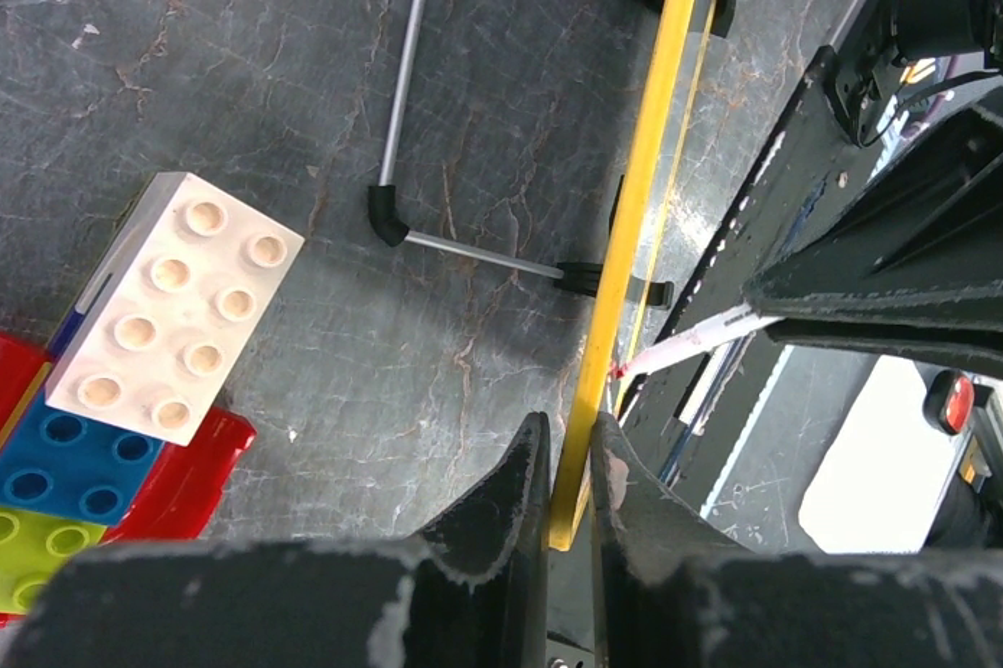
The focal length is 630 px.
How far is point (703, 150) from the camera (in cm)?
37.5
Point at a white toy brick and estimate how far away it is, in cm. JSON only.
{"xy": [205, 256], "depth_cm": 15.6}
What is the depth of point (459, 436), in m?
0.307
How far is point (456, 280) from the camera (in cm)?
28.8
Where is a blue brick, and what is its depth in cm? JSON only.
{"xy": [69, 469], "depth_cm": 16.2}
